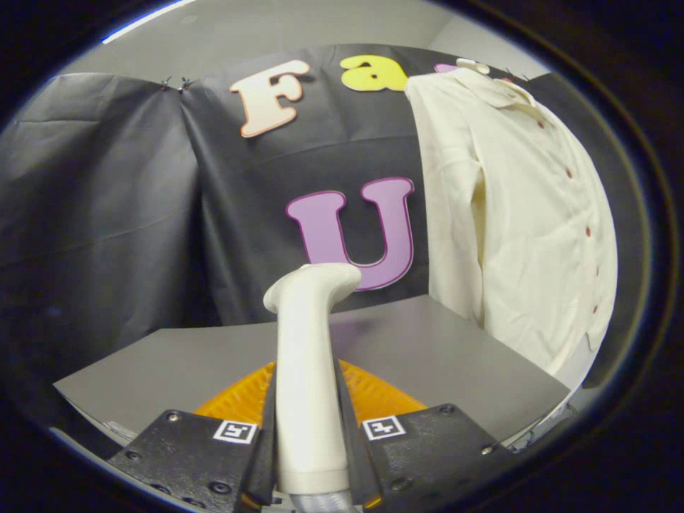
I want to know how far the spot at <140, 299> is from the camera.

Looks like 13.0in.

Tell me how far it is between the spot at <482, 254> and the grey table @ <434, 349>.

Just about 4.8in.

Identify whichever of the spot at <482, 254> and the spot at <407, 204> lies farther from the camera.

The farther one is the spot at <407, 204>.

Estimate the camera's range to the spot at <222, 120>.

20.7in.

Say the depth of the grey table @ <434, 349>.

8.2in.

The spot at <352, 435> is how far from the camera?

Close to 2.4in.

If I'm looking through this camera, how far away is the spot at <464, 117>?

The spot at <464, 117> sits about 8.1in away.

